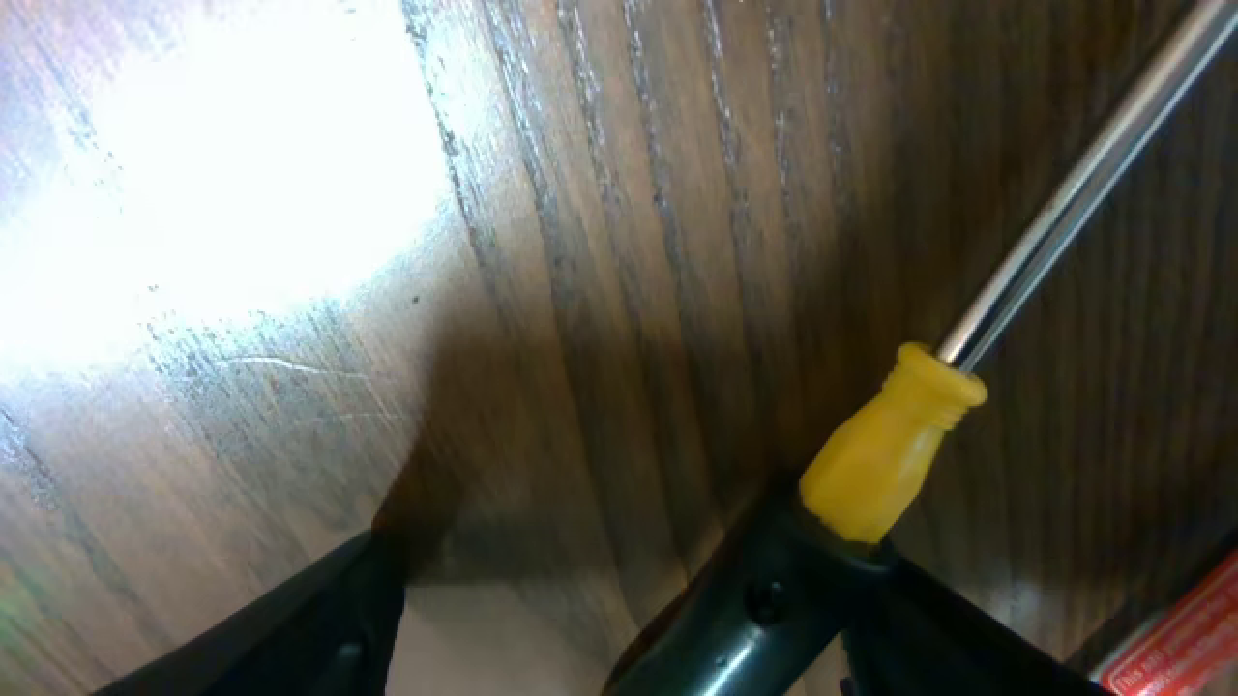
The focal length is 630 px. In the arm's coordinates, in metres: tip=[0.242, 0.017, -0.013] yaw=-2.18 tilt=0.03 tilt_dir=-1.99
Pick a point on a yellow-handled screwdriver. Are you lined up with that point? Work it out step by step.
Yellow-handled screwdriver: pixel (797, 569)
Where the gripper would land: (617, 565)
Gap right in the image ≈ 0.022 m
Gap up in the image ≈ 0.013 m
Image right, in the arm's axes = (cos(yaw), sin(yaw)) = (cos(-2.18), sin(-2.18)) = (-0.572, -0.820)
Image up, in the arm's axes = (-sin(yaw), cos(yaw)) = (0.820, -0.572)
Move = gap right × image right + gap up × image up = 0.022 × (-0.572, -0.820) + 0.013 × (0.820, -0.572) = (-0.002, -0.025) m
New position = tip + move = (0.242, 0.017) + (-0.002, -0.025) = (0.240, -0.008) m
Distance to move = √((-0.002)² + (-0.025)²) = 0.025 m
Lined up (within 0.02 m)? 0.025 ≥ 0.02, so no
